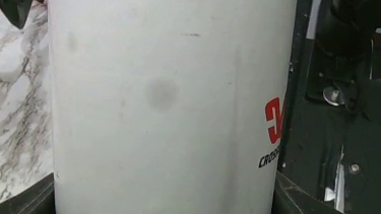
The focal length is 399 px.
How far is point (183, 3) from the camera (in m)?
0.075
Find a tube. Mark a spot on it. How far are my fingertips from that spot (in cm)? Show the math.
Where the fingertips would meet: pixel (167, 173), depth ~ 14.9 cm
Tube: pixel (161, 109), depth ~ 8.0 cm
Forward = object depth - fingertip depth = 8.0 - 14.9 = -6.9 cm
Right of the fingertips ~ 0.2 cm
Down from the fingertips ~ -2.2 cm
Distance = sqrt(forward**2 + right**2 + down**2) = sqrt((-6.9)**2 + 0.2**2 + (-2.2)**2) = 7.2 cm
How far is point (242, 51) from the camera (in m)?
0.081
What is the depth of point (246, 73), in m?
0.083
